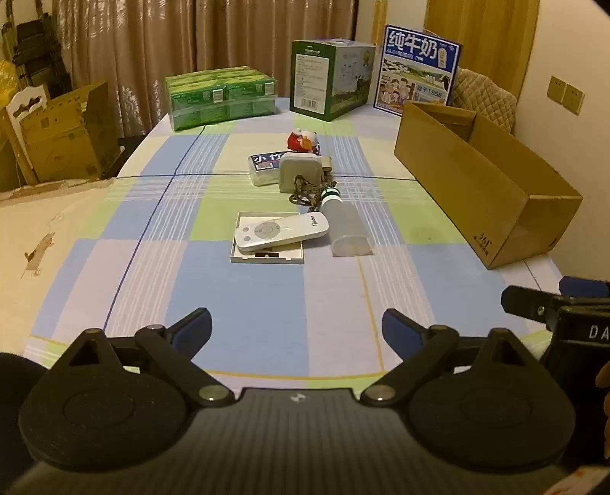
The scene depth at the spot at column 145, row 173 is 48.0 cm.
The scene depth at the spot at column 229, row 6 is 110.0 cm.
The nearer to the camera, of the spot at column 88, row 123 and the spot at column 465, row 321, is the spot at column 465, row 321.
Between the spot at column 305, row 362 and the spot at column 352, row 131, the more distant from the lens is the spot at column 352, row 131.
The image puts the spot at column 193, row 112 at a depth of 58.9 cm.
